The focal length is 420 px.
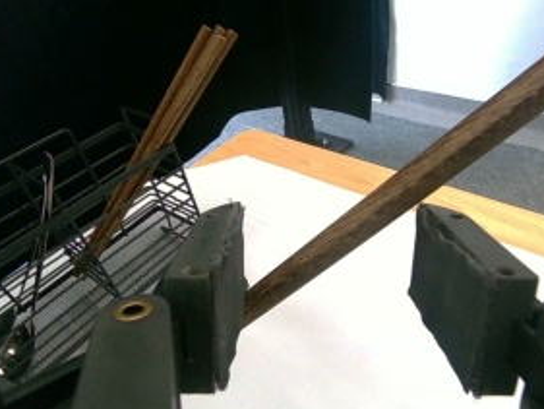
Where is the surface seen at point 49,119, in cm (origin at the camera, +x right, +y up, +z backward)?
(-56.6, 21.7, -110.1)

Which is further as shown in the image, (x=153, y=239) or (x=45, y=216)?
(x=153, y=239)

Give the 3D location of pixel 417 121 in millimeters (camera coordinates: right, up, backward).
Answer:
(641, 367, -1827)

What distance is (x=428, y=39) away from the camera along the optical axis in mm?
1690

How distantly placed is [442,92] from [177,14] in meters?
1.143

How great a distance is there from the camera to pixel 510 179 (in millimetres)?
1399

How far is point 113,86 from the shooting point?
1.187 meters

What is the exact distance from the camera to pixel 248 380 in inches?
12.13

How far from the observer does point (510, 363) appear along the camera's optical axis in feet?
0.232

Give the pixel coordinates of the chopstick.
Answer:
(465, 126)

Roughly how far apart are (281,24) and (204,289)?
58.46 inches

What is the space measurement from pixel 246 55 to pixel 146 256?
1169 millimetres

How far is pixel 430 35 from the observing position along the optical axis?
65.92 inches

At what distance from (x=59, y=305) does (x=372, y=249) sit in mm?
293

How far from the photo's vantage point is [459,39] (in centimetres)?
160.2

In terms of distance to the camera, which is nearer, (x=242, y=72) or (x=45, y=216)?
(x=45, y=216)

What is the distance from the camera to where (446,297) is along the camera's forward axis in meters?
0.083

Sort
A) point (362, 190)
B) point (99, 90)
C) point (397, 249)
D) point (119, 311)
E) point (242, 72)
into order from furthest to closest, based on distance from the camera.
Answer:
point (242, 72)
point (99, 90)
point (362, 190)
point (397, 249)
point (119, 311)
